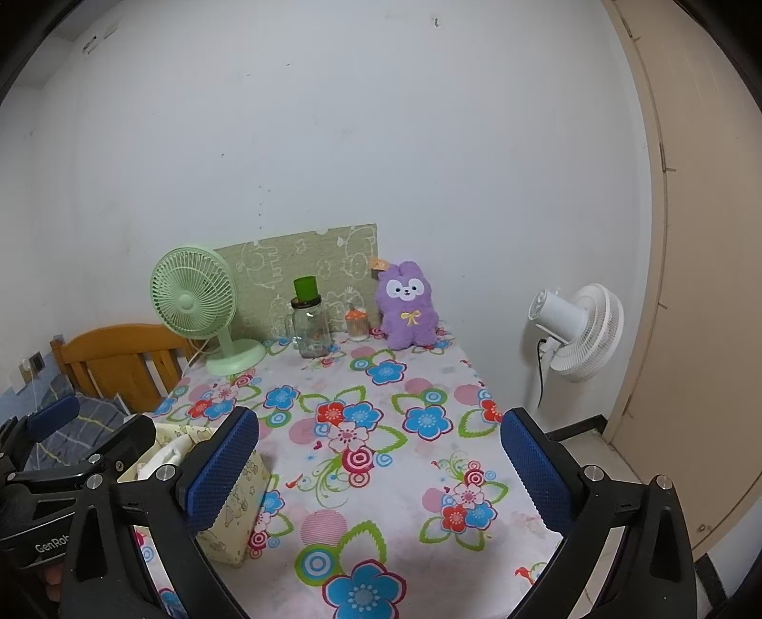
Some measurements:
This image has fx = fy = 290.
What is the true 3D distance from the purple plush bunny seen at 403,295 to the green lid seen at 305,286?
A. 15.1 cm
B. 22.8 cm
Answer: B.
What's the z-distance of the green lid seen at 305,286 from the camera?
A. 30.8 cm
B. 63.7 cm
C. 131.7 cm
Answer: B.
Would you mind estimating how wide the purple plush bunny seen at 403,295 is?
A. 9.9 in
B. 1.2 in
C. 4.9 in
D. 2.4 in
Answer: C.
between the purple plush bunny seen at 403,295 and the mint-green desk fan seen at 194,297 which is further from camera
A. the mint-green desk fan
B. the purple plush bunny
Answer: B.
